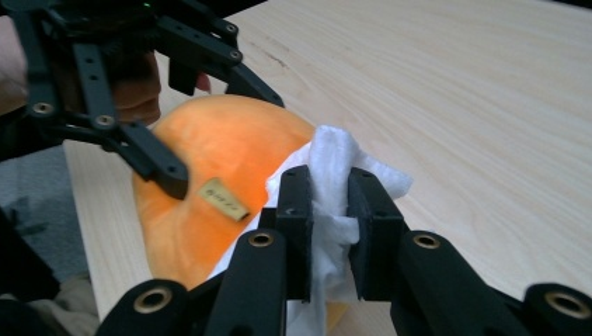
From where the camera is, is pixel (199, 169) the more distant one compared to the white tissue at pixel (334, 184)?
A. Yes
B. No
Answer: A. Yes
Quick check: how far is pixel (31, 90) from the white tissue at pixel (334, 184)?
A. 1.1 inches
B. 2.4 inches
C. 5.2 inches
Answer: C. 5.2 inches
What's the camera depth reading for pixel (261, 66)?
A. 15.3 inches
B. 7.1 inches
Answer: A. 15.3 inches
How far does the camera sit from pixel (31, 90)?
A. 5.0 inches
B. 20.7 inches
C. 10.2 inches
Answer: A. 5.0 inches
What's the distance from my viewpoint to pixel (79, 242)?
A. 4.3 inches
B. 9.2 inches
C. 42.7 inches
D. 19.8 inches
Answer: C. 42.7 inches
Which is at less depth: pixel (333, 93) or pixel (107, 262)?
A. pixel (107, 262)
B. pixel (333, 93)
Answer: A. pixel (107, 262)
